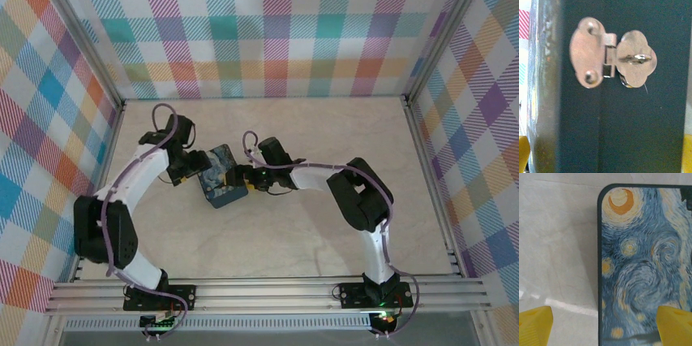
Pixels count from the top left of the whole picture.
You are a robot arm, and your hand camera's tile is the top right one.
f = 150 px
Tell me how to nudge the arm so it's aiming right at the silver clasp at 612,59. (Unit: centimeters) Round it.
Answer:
right 0; up 6
